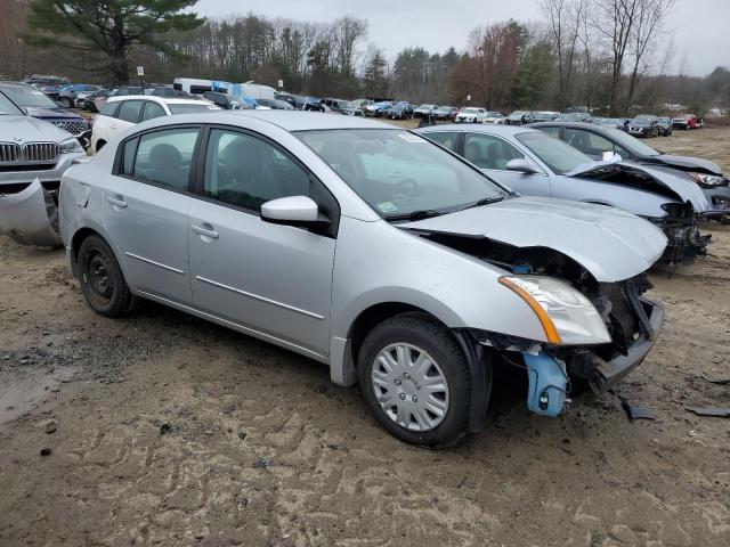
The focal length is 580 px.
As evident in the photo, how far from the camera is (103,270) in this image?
15.3 ft

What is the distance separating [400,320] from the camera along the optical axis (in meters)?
2.95

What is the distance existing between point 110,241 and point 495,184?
2891 mm

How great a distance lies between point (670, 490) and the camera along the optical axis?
278 cm

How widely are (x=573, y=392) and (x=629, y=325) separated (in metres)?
0.61

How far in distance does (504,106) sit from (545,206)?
7050 cm

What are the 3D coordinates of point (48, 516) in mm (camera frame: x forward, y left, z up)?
(2533, 1371, -1055)

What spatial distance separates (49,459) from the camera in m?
2.93

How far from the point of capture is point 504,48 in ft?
235

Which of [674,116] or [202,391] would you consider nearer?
[202,391]

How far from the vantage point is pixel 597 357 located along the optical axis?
9.44 feet

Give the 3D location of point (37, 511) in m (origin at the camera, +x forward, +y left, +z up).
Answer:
(2.57, 1.44, -1.04)

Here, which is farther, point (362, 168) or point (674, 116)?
point (674, 116)

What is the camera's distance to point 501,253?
310cm

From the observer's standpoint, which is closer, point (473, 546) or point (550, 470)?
point (473, 546)

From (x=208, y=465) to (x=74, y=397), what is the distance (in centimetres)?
118

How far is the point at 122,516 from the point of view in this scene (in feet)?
8.32

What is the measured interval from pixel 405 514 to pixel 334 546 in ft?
1.18

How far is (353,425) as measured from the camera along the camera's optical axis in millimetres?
3289

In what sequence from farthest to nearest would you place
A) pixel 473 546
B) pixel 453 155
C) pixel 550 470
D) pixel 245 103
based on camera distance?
pixel 245 103 > pixel 453 155 > pixel 550 470 > pixel 473 546

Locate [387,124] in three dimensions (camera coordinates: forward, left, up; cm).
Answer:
(443, -17, 113)

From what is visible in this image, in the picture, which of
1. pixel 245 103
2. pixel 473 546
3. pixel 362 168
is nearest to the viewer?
pixel 473 546

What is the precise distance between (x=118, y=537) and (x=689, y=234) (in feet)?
20.0
